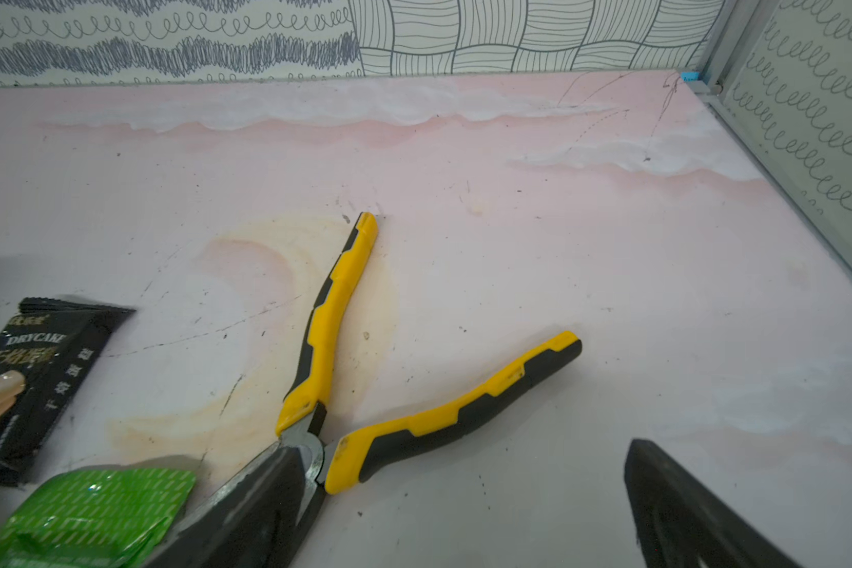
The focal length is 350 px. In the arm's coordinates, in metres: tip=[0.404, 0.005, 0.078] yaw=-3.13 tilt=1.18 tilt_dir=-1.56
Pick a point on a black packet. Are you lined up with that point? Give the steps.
Black packet: pixel (50, 342)
Going straight down, the gripper lands at: (461, 502)
Gap right in the image ≈ -0.202 m
Gap up in the image ≈ 0.059 m
Image right, in the arm's axes = (cos(yaw), sin(yaw)) = (cos(-3.13), sin(-3.13)) = (-1.000, -0.012)
Image up, in the arm's axes = (-sin(yaw), cos(yaw)) = (0.012, -1.000)
Move = gap right × image right + gap up × image up = -0.202 × (-1.000, -0.012) + 0.059 × (0.012, -1.000) = (0.203, -0.057) m
Goal = tip + move = (0.404, 0.005) + (0.203, -0.057) = (0.607, -0.052) m
Length of the move = √(0.203² + (-0.057)²) = 0.211 m
Lined up (within 0.02 m)? 0.211 ≥ 0.02, so no
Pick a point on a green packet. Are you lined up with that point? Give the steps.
Green packet: pixel (94, 520)
Going straight down, the gripper lands at: (461, 502)
Gap right in the image ≈ -0.142 m
Gap up in the image ≈ -0.006 m
Image right, in the arm's axes = (cos(yaw), sin(yaw)) = (cos(-3.13), sin(-3.13)) = (-1.000, -0.012)
Image up, in the arm's axes = (-sin(yaw), cos(yaw)) = (0.012, -1.000)
Move = gap right × image right + gap up × image up = -0.142 × (-1.000, -0.012) + (-0.006) × (0.012, -1.000) = (0.142, 0.008) m
Goal = tip + move = (0.404, 0.005) + (0.142, 0.008) = (0.546, 0.013) m
Length of the move = √(0.142² + 0.008²) = 0.142 m
Lined up (within 0.02 m)? 0.142 ≥ 0.02, so no
